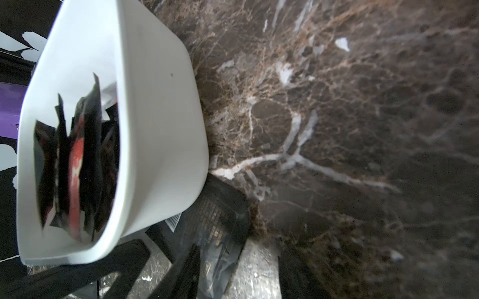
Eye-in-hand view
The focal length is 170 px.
[request] I need to know whether the white storage box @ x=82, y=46 is less than 30 cm from the hand's fingertips.
[reply] yes
